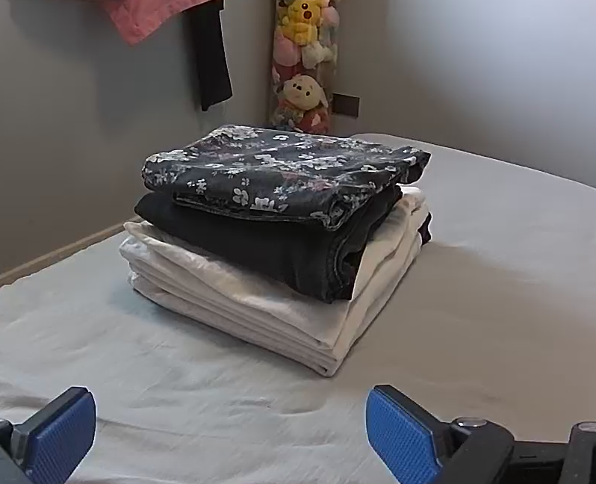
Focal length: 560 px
The dark floral garment seen at (284, 172) and the bed seen at (567, 243) differ in depth, and the closer of them is the dark floral garment.
The real-world distance between the bed seen at (567, 243) and the dark floral garment seen at (284, 172) is approximately 591 millimeters.
The straight-line distance between the spot at (158, 132) and the spot at (124, 361) is 1468 millimeters.
The actual distance between the spot at (288, 60) and the spot at (506, 178) is close to 1303 millimeters.
Taking the spot at (290, 479) as the reference, the spot at (506, 178) is farther away by 779 millimeters.
The spot at (288, 60) lies at roughly 2235 millimeters from the camera.
Measured from the camera, the spot at (484, 115) is 2088 millimeters away.
Of the spot at (124, 361) and the spot at (158, 132), the one in front from the camera's view is the spot at (124, 361).
